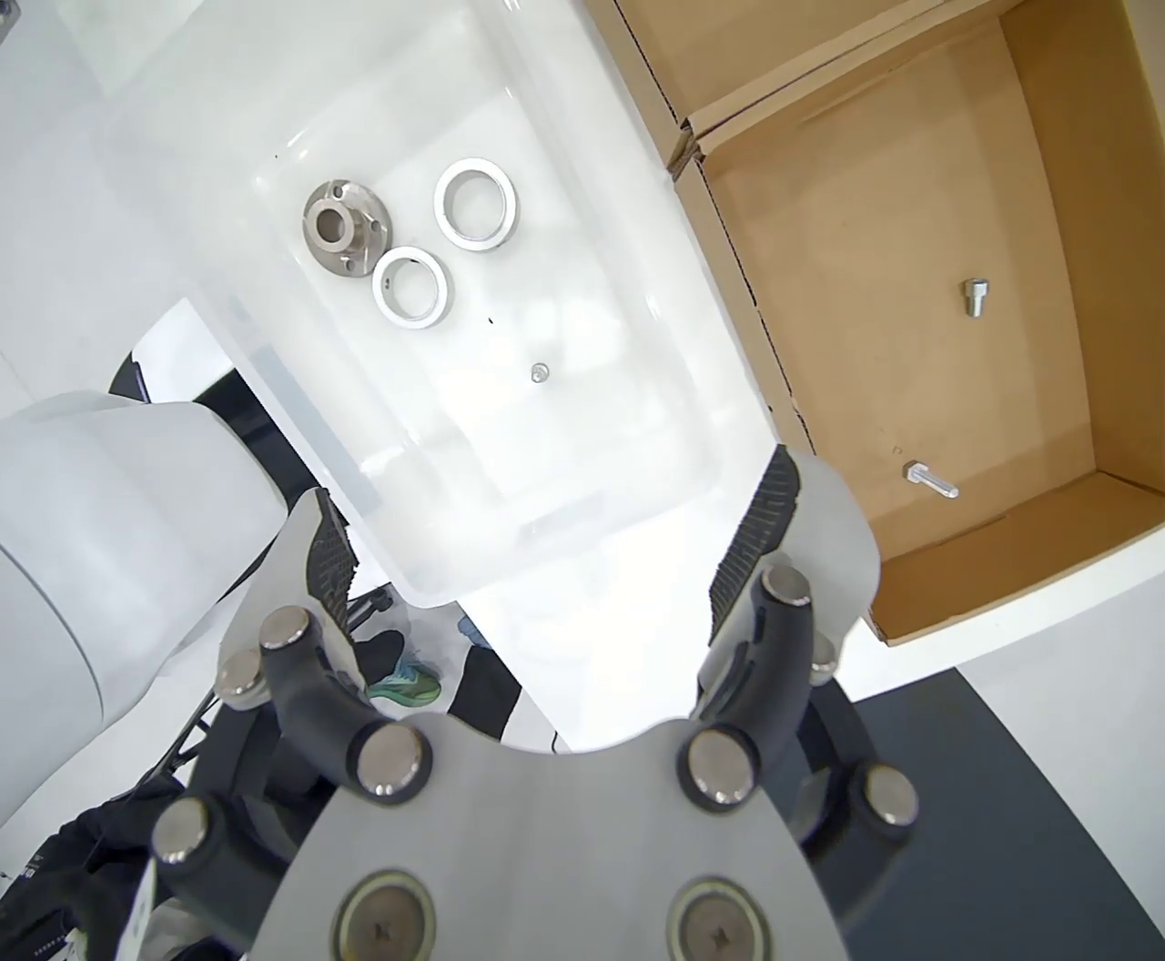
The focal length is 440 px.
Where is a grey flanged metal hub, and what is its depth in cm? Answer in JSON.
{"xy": [370, 227], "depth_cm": 26.3}
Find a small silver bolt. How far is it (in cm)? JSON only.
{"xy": [974, 295], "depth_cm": 24.8}
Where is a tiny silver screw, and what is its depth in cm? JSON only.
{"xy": [538, 371], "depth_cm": 29.6}
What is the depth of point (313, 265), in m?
0.286
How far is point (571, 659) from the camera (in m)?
0.390
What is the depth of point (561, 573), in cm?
35.9
